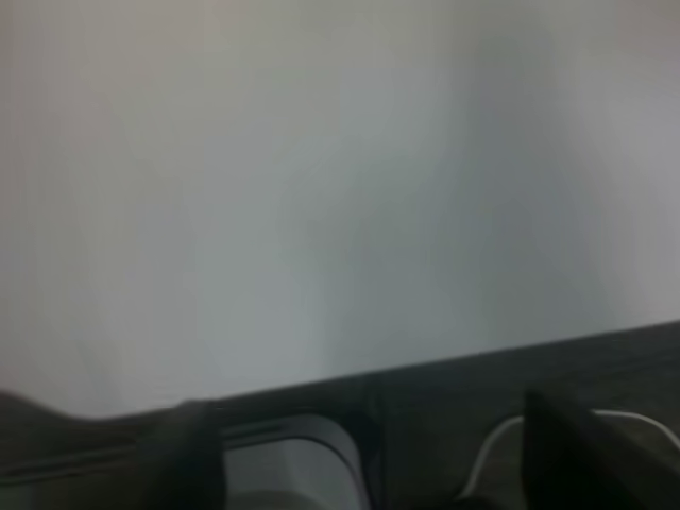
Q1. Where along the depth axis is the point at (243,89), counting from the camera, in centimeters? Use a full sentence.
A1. Measured from the camera, the point at (243,89) is 33 cm away.

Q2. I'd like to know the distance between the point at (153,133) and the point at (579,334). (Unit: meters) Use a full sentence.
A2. Measured in 3D, the distance from the point at (153,133) to the point at (579,334) is 0.24 m.

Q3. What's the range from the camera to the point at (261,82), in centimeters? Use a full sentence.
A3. The point at (261,82) sits 33 cm from the camera.

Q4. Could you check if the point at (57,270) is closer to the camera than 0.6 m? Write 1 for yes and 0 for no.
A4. 1

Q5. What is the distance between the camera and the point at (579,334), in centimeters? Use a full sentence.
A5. The point at (579,334) is at a depth of 32 cm.

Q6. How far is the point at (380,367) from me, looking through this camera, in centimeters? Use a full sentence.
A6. From where the picture was taken, the point at (380,367) is about 33 cm away.

